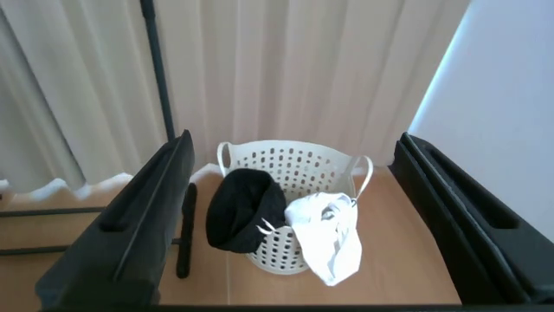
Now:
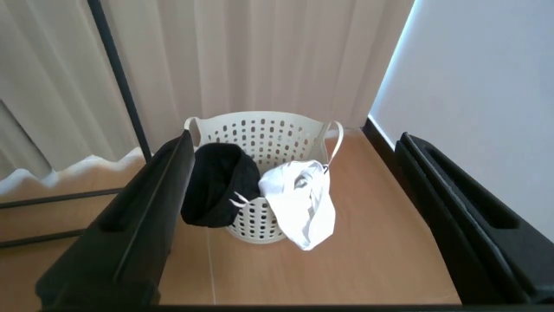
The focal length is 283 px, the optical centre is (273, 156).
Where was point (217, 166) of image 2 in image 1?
[246, 192]
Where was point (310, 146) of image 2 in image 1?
[337, 179]
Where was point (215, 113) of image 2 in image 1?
[245, 140]
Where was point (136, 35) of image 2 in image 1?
[180, 63]
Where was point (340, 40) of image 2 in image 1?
[371, 77]
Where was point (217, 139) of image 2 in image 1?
[246, 165]
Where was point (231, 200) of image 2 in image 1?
[258, 226]
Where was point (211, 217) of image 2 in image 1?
[236, 242]
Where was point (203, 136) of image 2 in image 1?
[233, 161]
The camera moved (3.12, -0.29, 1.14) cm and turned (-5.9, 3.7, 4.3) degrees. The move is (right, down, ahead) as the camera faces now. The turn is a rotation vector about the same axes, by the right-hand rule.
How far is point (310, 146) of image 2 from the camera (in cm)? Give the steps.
Match in image 1: (337, 179)
Lens distortion: small
With the camera's turn undone = (337, 179) rotated by (5.9, -3.7, -4.3) degrees = (318, 146)
Parallax in x = 318 - 310 = 8 px, too small to triangulate
Depth ≈ 100.8 cm
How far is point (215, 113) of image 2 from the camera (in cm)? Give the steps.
Match in image 1: (245, 140)
Lens distortion: small
With the camera's turn undone = (245, 140) rotated by (5.9, -3.7, -4.3) degrees = (224, 113)
Parallax in x = 224 - 215 = 9 px, too small to triangulate
Depth ≈ 115.8 cm
